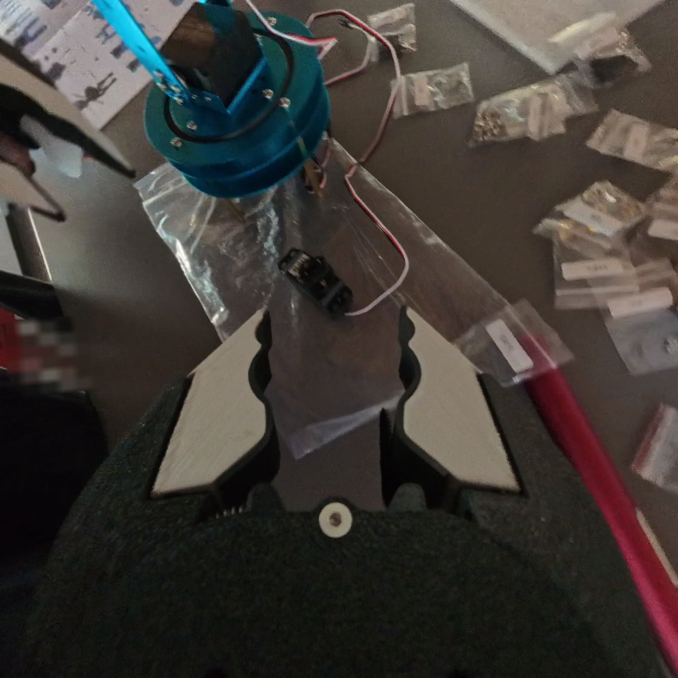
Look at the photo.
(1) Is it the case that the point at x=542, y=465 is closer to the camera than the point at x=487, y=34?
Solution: Yep
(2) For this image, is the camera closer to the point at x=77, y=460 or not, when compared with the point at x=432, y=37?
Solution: Yep
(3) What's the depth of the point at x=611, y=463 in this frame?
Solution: Roughly 5.7 inches
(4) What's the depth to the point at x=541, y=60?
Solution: Roughly 8.6 inches
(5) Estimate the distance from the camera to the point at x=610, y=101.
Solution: Roughly 7.9 inches
